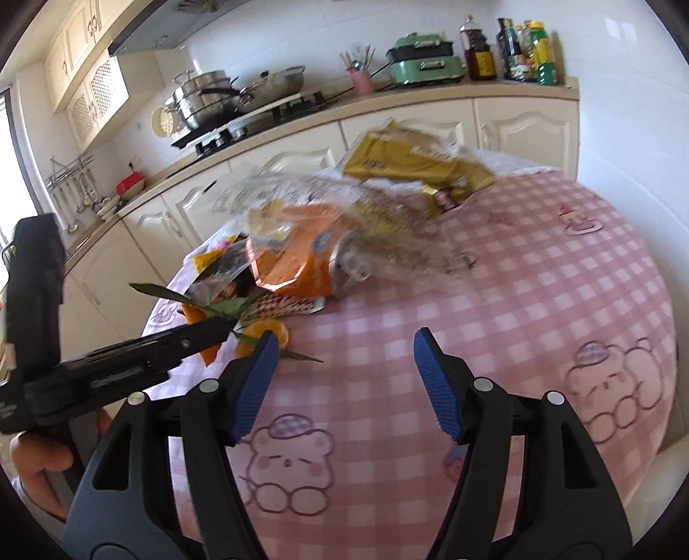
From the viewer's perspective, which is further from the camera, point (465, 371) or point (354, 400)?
point (354, 400)

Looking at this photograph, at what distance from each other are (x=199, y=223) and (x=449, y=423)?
116.4 cm

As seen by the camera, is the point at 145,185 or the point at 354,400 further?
the point at 145,185

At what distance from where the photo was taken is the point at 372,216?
0.187 m

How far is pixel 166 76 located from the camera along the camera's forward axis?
1020mm

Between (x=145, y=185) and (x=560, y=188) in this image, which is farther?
(x=145, y=185)

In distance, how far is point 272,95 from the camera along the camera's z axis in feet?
2.684

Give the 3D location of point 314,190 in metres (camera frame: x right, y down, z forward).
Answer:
(-0.024, -0.056, 0.190)

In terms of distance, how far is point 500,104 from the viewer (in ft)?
1.910

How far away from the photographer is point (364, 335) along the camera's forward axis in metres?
0.171

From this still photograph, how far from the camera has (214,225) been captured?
100.3 cm

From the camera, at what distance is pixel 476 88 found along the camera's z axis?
1.863 ft

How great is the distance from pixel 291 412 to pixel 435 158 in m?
0.206

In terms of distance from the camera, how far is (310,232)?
0.179 metres

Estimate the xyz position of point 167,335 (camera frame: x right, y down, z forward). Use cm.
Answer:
(-9.9, 3.8, 12.0)

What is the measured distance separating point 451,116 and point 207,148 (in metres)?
1.015

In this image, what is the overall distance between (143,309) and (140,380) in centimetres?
144.9
